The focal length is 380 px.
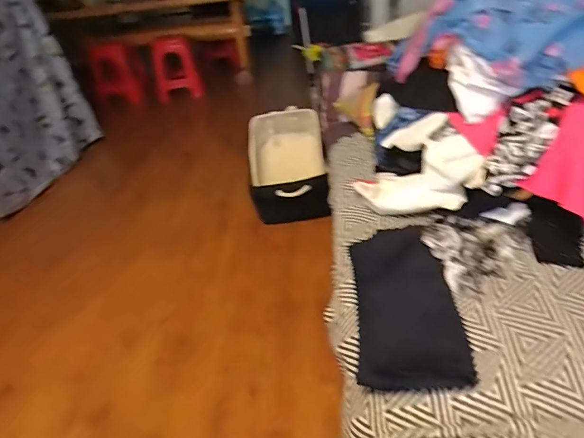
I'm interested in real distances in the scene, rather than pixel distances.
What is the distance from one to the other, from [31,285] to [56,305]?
0.129 m

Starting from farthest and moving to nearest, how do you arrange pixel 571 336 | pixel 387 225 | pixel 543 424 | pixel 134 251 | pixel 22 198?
pixel 22 198 → pixel 134 251 → pixel 387 225 → pixel 571 336 → pixel 543 424

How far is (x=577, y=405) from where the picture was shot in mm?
601

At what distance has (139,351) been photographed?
48.84 inches

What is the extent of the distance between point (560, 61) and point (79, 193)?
213.9cm

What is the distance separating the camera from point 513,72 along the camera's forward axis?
0.766 metres

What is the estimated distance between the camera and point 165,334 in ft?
4.182

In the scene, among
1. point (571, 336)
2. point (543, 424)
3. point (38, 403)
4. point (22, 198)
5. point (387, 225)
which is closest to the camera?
point (543, 424)

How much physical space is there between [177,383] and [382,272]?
74.8cm

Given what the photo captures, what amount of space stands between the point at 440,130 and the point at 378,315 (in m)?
0.490

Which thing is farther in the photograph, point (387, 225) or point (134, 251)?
point (134, 251)

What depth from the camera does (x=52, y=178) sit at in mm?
2220

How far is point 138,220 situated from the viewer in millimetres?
1807

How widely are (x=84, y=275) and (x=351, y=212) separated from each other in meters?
1.142

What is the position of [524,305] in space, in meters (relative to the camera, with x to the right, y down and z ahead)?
(0.451, 0.168, 0.735)

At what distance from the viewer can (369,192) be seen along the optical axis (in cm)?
103.4

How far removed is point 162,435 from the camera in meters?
1.029

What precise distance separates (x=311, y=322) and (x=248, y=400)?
30.6 cm

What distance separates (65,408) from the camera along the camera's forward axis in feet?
3.641

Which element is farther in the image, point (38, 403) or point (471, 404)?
point (38, 403)

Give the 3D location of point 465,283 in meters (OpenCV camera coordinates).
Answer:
(0.359, 0.133, 0.784)

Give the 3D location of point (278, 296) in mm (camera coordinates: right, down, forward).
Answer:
(-48, 276, 1342)
